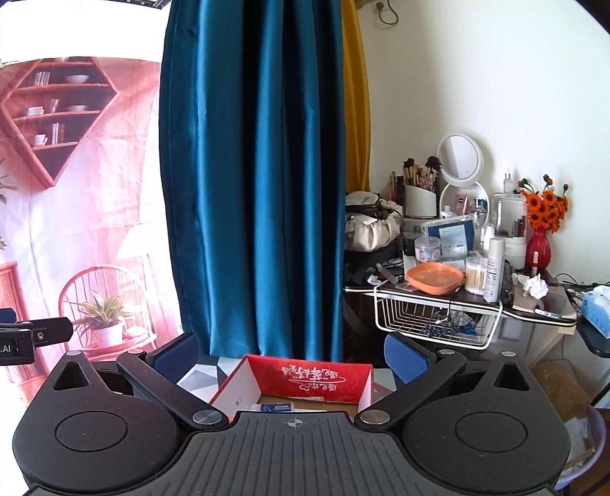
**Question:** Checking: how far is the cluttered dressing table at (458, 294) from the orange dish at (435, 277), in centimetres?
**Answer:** Looks like 7.8 centimetres.

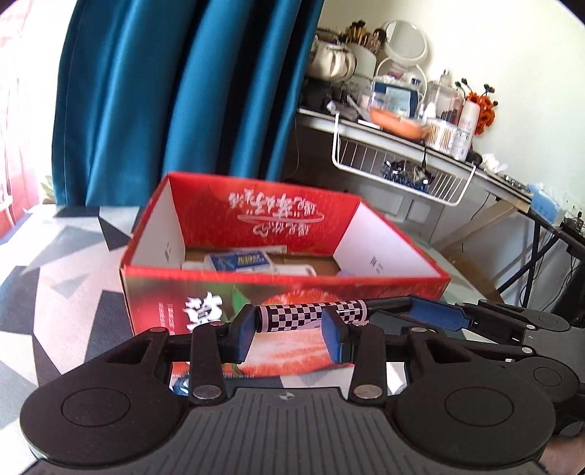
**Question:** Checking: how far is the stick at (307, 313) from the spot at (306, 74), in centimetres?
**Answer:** Looks like 58.4 centimetres.

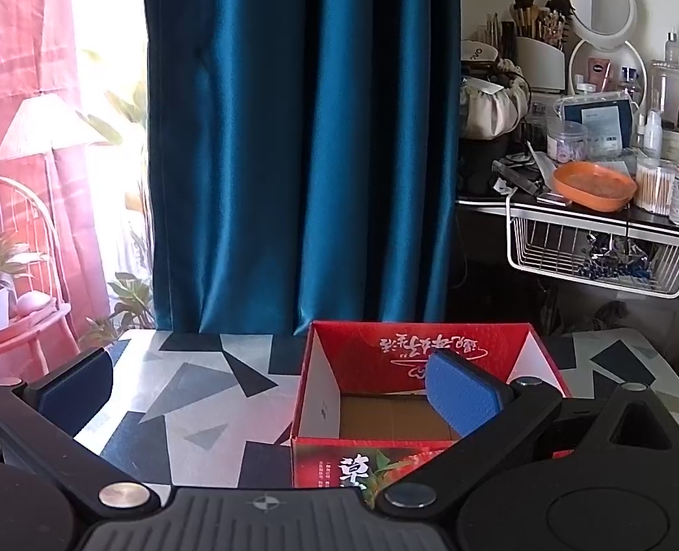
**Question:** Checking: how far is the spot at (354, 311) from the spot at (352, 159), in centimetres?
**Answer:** Looks like 26.4 centimetres.

